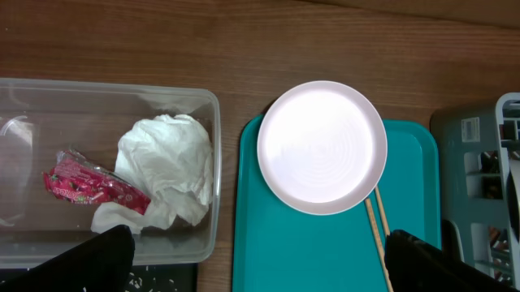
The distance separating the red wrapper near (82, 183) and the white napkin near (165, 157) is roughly 103 mm.
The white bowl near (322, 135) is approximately 187 mm in width.
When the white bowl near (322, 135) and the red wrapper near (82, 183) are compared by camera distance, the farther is the white bowl.
